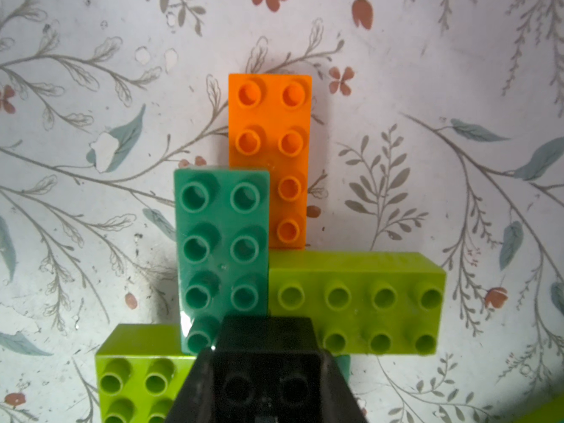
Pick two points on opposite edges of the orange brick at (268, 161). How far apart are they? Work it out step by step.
True size ~ 3.0 cm
Edge pixels: (229, 161), (308, 162)
Apparent size = sqrt((308 - 229)**2 + (162 - 161)**2) = 79 px
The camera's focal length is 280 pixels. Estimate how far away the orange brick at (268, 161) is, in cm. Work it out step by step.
Distance = focal length * true size / apparent size = 280 * 3.0 / 79 = 10.6 cm
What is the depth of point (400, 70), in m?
0.126
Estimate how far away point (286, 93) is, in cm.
10.4
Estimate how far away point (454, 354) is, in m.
0.152
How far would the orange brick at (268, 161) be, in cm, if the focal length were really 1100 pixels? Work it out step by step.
Distance = focal length * true size / apparent size = 1100 * 3.0 / 79 = 41.8 cm
